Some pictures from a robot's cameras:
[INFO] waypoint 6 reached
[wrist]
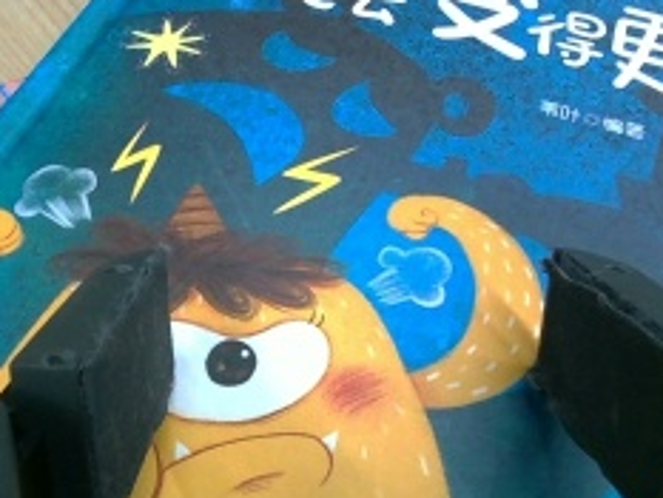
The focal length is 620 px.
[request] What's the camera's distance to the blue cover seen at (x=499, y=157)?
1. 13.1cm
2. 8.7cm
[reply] 1
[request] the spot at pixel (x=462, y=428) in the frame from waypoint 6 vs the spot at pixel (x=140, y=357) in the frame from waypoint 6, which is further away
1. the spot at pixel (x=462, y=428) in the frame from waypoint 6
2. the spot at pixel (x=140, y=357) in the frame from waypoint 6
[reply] 1
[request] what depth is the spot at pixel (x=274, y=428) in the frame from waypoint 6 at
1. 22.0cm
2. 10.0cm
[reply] 2
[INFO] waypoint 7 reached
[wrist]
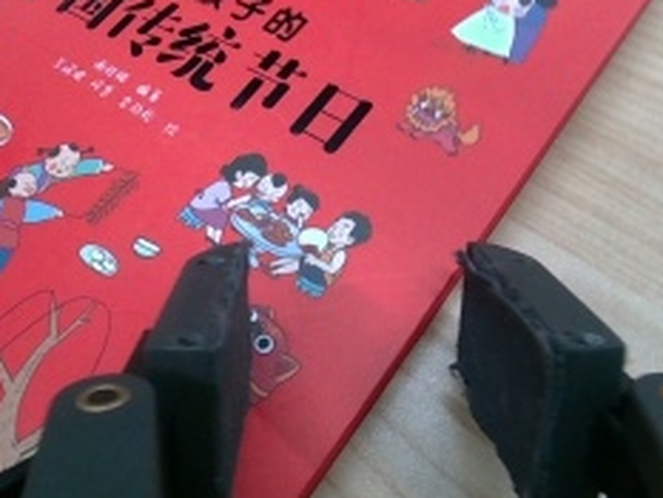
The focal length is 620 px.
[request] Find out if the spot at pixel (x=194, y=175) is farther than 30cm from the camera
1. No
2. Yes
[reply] 1
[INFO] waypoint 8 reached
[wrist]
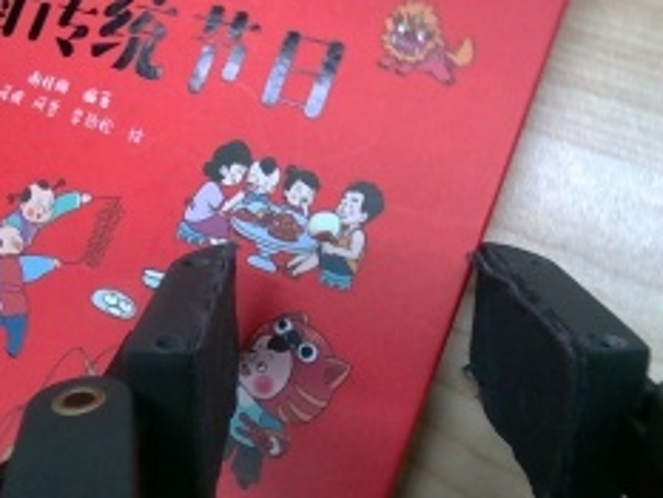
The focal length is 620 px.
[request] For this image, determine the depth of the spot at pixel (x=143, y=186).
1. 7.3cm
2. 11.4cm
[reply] 2
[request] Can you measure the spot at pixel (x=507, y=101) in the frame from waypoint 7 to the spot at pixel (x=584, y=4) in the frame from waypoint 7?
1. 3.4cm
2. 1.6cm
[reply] 1
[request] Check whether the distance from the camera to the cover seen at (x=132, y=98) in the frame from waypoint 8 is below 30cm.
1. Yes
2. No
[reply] 1
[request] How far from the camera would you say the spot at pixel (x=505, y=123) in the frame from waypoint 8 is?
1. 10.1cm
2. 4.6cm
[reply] 1
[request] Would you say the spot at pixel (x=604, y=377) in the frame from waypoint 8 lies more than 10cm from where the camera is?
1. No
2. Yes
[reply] 1
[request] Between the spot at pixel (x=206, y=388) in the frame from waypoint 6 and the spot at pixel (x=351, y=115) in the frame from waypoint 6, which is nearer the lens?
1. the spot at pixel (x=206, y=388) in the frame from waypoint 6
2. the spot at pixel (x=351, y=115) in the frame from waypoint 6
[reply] 1
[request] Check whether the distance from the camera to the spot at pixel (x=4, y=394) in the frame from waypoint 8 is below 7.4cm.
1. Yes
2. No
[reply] 2
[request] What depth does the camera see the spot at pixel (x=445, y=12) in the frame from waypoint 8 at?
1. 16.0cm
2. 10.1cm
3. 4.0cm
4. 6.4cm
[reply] 2
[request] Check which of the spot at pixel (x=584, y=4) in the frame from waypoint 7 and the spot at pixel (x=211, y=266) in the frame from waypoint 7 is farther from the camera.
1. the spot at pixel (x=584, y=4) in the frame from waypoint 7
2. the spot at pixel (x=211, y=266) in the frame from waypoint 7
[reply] 1
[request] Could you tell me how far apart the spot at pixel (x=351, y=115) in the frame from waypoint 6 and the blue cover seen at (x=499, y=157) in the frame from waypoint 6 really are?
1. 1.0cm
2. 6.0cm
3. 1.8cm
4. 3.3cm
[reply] 4
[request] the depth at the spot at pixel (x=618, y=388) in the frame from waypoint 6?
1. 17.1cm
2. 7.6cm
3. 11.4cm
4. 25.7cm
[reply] 2
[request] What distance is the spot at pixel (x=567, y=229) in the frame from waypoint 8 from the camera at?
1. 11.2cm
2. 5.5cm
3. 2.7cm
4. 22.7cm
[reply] 1
